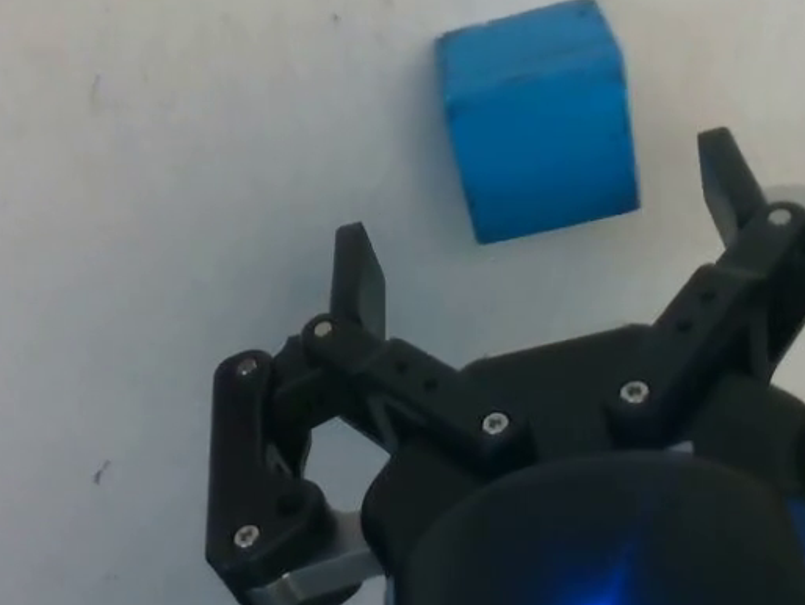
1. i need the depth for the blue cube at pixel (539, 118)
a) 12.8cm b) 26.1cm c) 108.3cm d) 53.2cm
b)
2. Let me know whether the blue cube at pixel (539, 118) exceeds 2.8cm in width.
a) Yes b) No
a)
